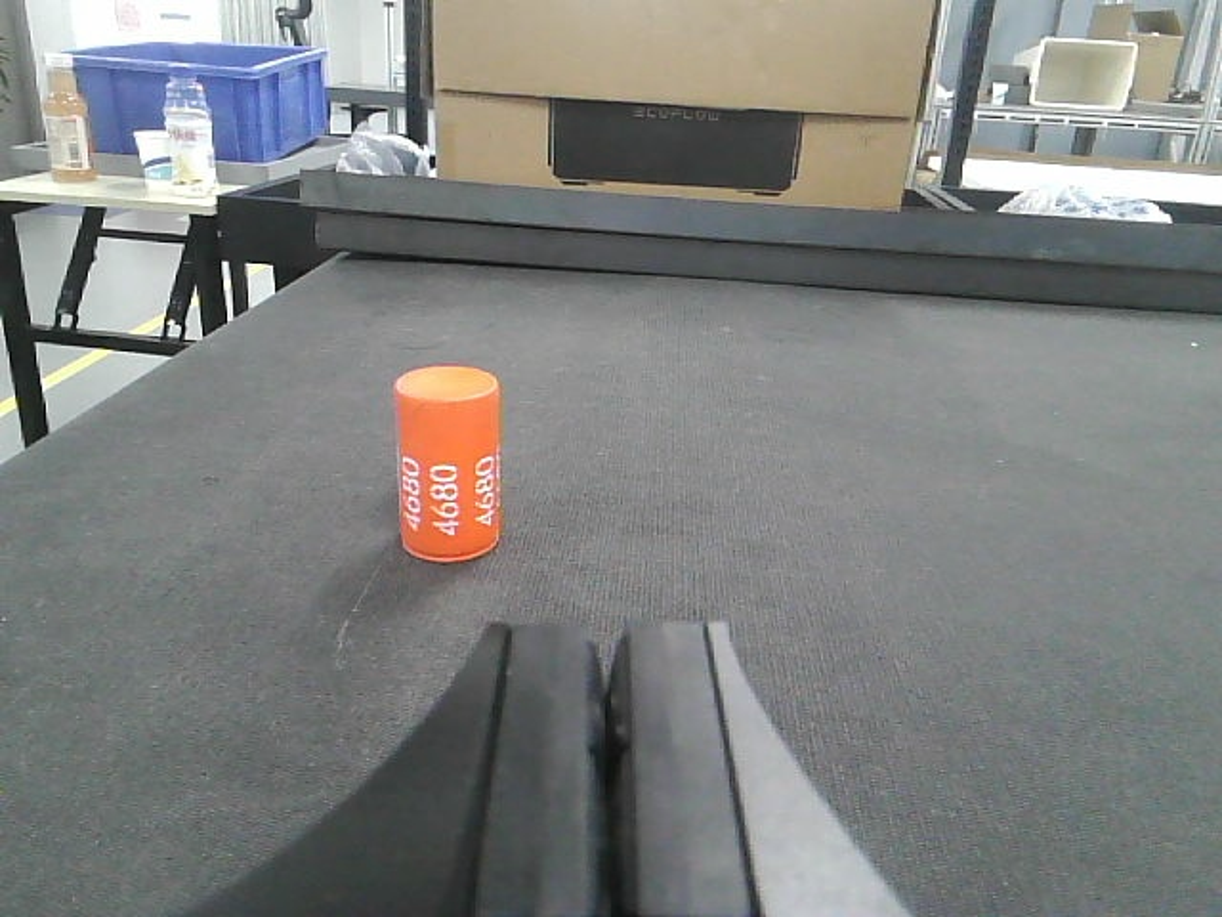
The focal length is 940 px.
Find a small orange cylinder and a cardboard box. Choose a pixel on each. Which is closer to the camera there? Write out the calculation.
Small orange cylinder: pixel (447, 405), depth ≈ 39.3 cm
Cardboard box: pixel (722, 100), depth ≈ 87.9 cm
Comparison: 39.3 < 87.9
Closer to the camera: small orange cylinder
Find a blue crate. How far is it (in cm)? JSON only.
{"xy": [264, 90], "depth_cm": 147.6}
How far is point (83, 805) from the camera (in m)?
0.287
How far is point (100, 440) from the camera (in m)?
0.530
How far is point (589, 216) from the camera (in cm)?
90.1
